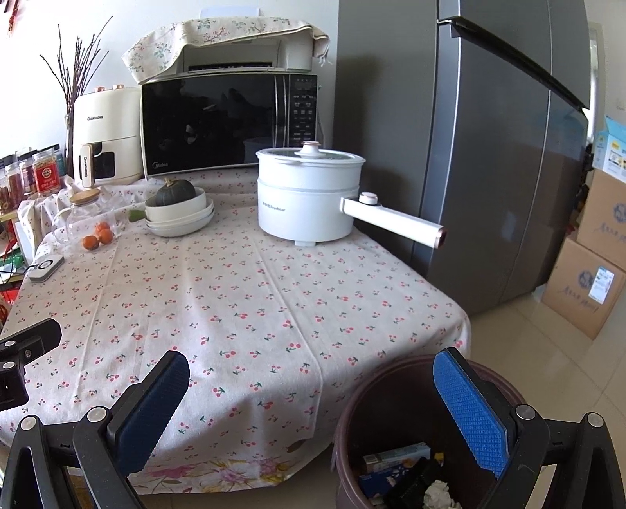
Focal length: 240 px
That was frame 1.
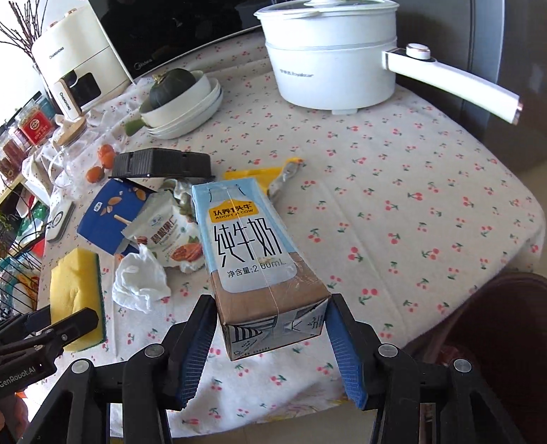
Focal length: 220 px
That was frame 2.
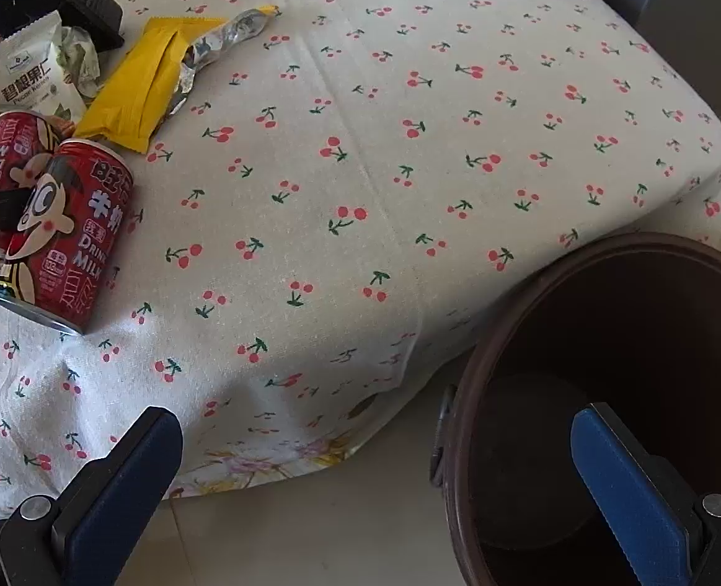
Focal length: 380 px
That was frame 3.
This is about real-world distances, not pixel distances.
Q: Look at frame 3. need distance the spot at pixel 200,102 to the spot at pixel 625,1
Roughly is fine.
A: 454 millimeters
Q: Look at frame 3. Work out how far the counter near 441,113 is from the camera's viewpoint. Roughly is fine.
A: 228 millimeters
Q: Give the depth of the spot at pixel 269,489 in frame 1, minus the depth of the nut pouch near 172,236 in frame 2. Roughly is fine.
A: 112 millimeters
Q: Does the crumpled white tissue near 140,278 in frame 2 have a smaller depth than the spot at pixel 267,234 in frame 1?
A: Yes
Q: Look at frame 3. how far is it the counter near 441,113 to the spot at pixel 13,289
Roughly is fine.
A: 235 millimeters
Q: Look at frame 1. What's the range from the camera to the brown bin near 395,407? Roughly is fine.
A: 381 millimeters
